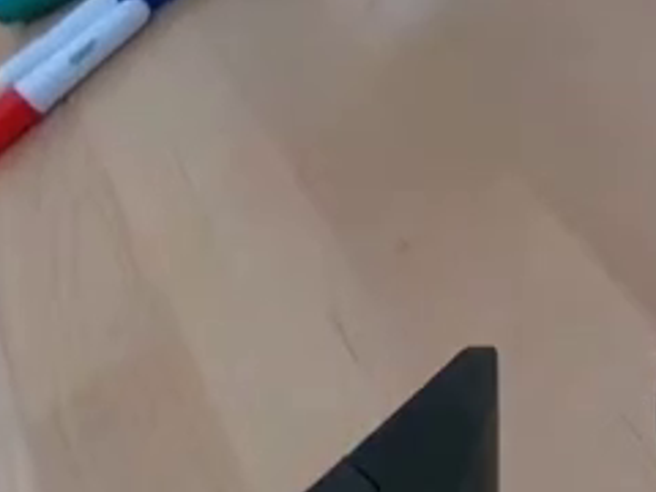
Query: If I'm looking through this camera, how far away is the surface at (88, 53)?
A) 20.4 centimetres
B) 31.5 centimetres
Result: B)
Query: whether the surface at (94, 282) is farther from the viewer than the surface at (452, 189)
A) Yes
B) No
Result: A)
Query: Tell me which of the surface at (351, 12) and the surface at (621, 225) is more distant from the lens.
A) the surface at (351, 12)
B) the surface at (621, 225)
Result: A)
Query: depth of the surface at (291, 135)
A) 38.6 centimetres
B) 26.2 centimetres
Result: B)
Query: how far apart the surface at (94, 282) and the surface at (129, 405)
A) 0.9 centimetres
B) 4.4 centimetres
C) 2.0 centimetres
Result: B)
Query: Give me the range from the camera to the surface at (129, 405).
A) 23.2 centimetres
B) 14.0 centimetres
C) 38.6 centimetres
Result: A)
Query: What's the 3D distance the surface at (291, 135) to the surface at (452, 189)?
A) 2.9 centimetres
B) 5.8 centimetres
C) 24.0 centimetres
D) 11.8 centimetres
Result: B)
